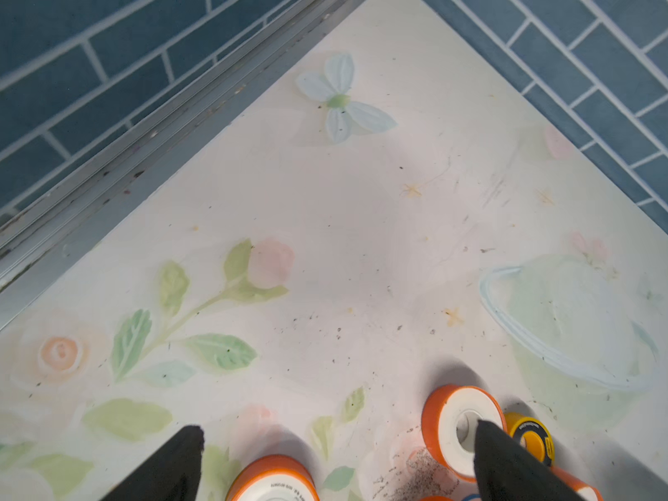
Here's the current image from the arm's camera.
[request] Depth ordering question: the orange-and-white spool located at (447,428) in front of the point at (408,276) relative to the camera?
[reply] Yes.
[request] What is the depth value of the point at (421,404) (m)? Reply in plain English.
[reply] In this image, the depth of the point at (421,404) is roughly 0.255 m.
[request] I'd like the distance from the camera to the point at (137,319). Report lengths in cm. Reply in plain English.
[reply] Seen from the camera, the point at (137,319) lies at a depth of 21.9 cm.
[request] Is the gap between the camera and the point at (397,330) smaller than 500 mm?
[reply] Yes.
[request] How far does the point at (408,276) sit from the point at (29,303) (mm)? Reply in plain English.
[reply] The Euclidean distance from the point at (29,303) to the point at (408,276) measures 319 mm.
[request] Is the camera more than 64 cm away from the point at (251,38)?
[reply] No.
